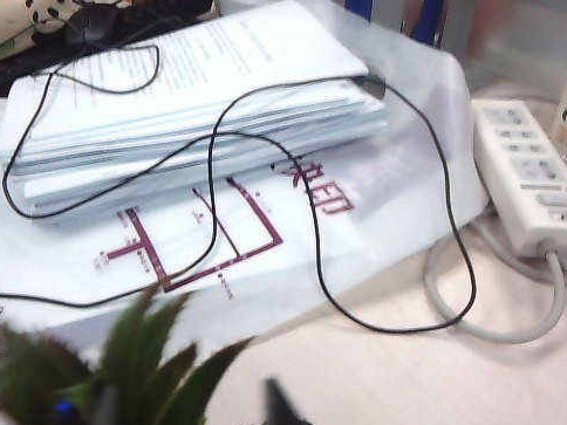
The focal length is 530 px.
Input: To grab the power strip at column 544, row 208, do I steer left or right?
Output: Right.
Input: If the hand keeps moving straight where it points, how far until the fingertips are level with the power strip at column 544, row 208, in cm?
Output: 25.5 centimeters.
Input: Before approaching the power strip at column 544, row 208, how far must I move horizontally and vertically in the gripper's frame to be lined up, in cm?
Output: Right by 22.1 centimeters / down by 13.6 centimeters.
